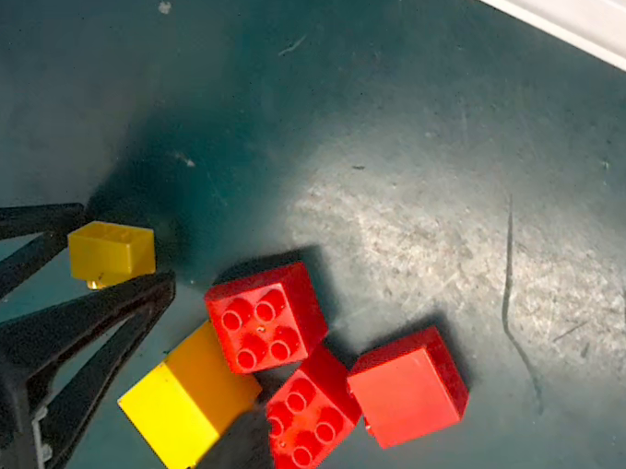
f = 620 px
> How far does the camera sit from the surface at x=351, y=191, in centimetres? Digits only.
25.7
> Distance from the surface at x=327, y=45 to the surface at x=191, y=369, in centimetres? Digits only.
13.7
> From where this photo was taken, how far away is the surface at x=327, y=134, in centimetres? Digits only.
25.3
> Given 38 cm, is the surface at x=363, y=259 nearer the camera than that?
yes
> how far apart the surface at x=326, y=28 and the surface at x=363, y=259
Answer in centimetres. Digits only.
8.9
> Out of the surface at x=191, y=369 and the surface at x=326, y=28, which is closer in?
surface at x=326, y=28
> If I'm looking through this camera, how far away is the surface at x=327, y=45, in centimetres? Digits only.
24.1
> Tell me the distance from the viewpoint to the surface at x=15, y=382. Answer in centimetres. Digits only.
23.5
